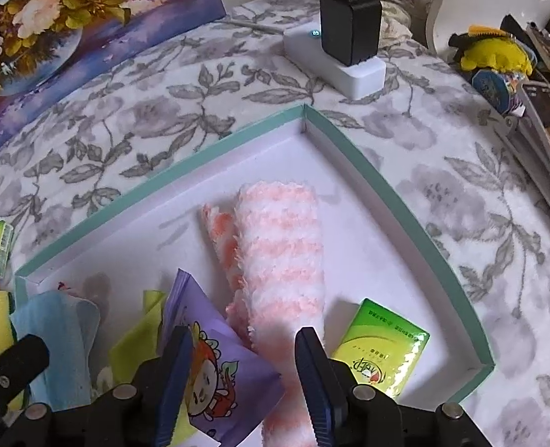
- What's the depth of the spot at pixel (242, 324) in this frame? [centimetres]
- 15.1 centimetres.
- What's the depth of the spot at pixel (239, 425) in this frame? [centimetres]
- 11.6 centimetres.
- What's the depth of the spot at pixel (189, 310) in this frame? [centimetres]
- 15.4 centimetres.
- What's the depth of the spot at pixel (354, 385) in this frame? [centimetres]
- 7.7 centimetres.
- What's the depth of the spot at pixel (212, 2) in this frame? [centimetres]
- 36.3 centimetres.
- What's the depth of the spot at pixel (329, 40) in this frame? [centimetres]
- 24.9 centimetres.
